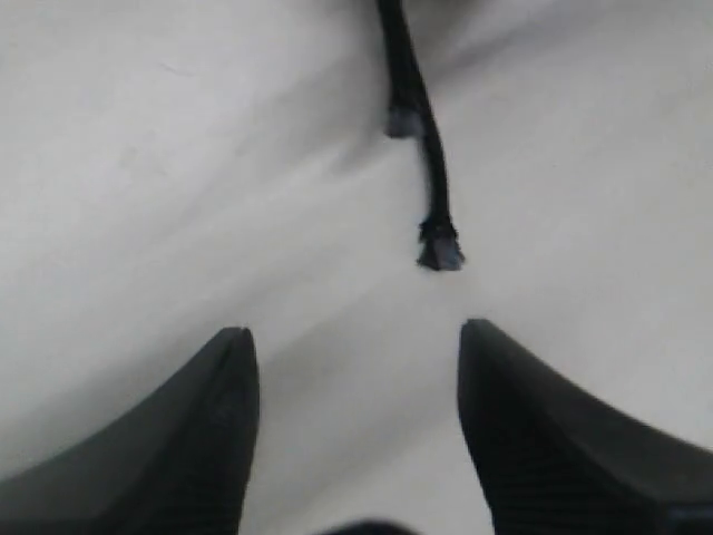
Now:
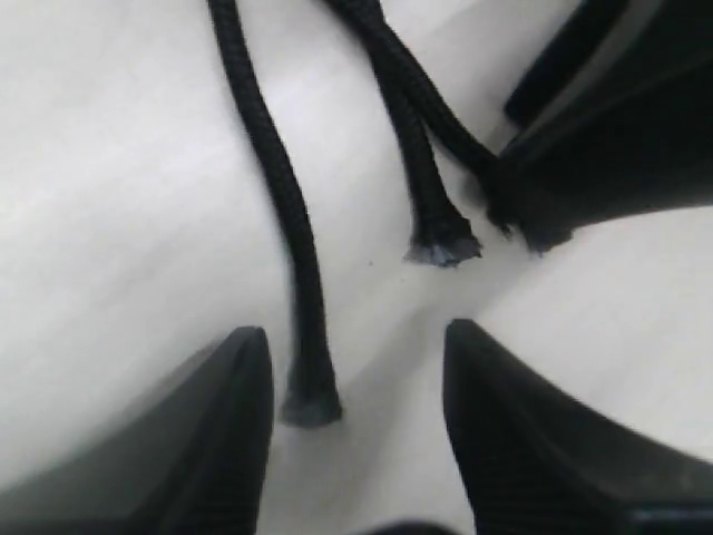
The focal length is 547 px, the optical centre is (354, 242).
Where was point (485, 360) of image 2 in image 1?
on the gripper
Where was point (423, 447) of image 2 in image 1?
[565, 280]
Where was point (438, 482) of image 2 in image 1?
[570, 303]
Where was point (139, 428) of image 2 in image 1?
on the gripper
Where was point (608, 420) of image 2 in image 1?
on the gripper
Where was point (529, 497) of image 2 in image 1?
on the gripper
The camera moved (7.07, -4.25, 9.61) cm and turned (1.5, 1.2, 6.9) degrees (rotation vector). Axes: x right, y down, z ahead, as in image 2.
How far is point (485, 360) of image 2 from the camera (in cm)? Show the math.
Match in image 1: it moves with the camera, so can't triangulate
Depth by eye ≈ 9.6 cm
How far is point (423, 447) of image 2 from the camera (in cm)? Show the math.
Match in image 1: (565, 280)
Lens distortion: small
Corrected for the turn = (565, 280) rotated by (-1.5, -1.2, -6.9) degrees = (556, 269)
Parallax in y = 269 − 447 = -178 px
Pixels from centre = 269 − 242 = 27 px
Depth = (focal length × move down − pixels from centre × move ahead) ÷ parallax = (547 × (-4.25) − 27 × 9.61) ÷ (-178) = (-2324.75 − 259.47) ÷ (-178) = -2584.22 ÷ (-178) = 14.5 cm
